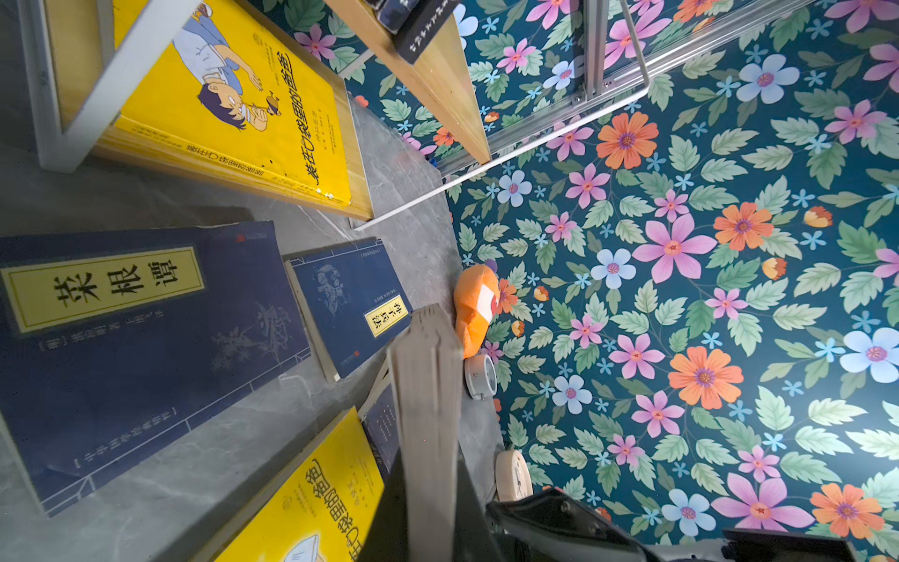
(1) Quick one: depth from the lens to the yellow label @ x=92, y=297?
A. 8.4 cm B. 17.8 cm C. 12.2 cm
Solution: B
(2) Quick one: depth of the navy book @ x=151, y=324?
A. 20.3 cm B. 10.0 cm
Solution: A
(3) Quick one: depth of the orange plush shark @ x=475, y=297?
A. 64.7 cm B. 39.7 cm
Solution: A
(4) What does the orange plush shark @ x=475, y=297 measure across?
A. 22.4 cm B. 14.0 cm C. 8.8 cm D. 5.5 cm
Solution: C
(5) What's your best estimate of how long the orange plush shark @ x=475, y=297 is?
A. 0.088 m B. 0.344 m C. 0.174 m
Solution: C
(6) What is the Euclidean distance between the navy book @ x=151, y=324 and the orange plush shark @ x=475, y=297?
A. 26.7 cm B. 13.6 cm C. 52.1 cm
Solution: C
